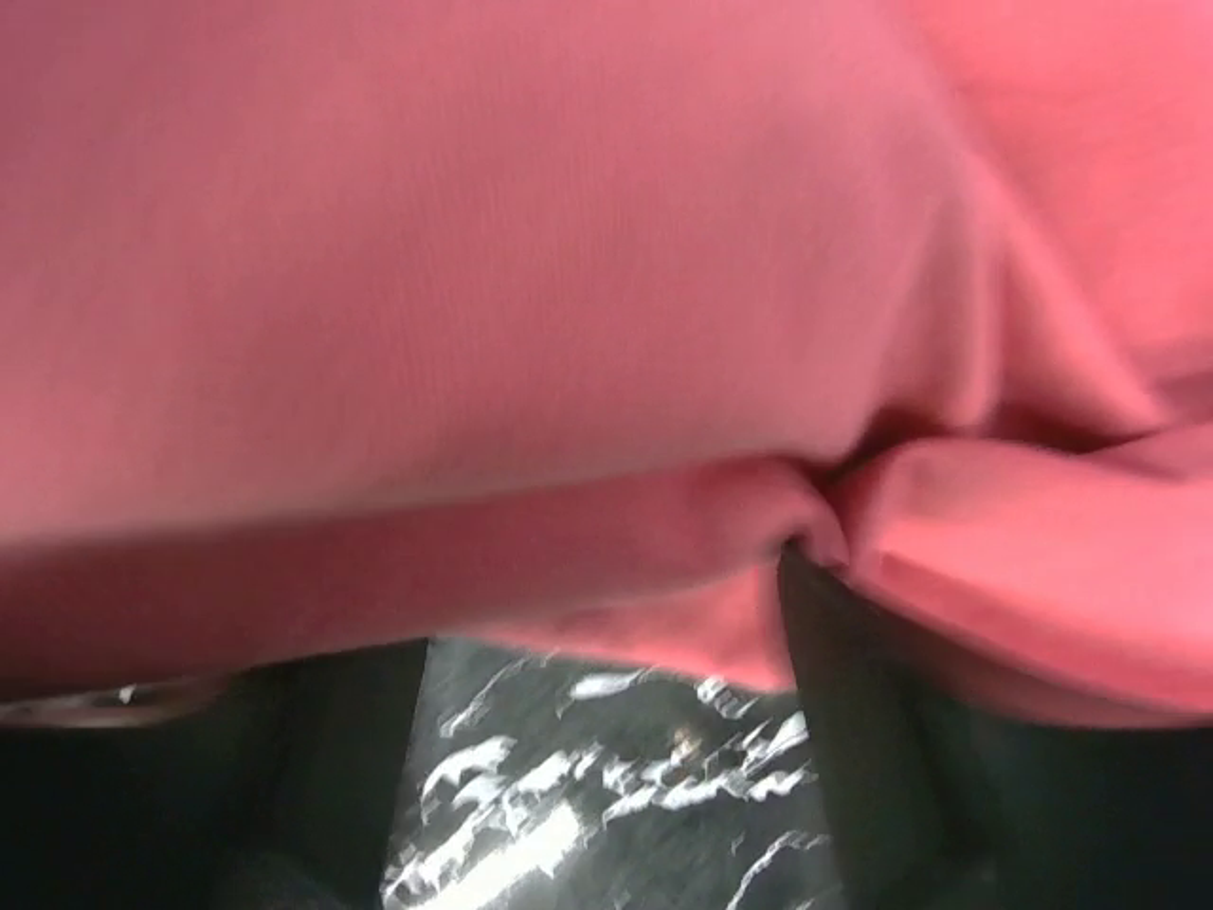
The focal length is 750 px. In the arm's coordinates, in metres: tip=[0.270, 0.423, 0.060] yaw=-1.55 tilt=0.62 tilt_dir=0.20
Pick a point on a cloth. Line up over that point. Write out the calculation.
Cloth: at (461, 313)
Spot straight below the gripper: (605, 559)
Offset right in the picture ≈ -0.019 m
Offset up in the picture ≈ 0.049 m
Picture right, in the arm's axes = (cos(yaw), sin(yaw)) = (cos(-1.55), sin(-1.55)) = (0.021, -1.000)
Picture up, in the arm's axes = (-sin(yaw), cos(yaw)) = (1.000, 0.021)
Move = offset right · picture right + offset up · picture up = -0.019 · (0.021, -1.000) + 0.049 · (1.000, 0.021) = (0.049, 0.020) m
New position = tip + move = (0.270, 0.423) + (0.049, 0.020) = (0.319, 0.443) m
Distance to move = √(0.049² + 0.020²) = 0.053 m
Already lined up (within 0.02 m)? 0.053 ≥ 0.02, so no
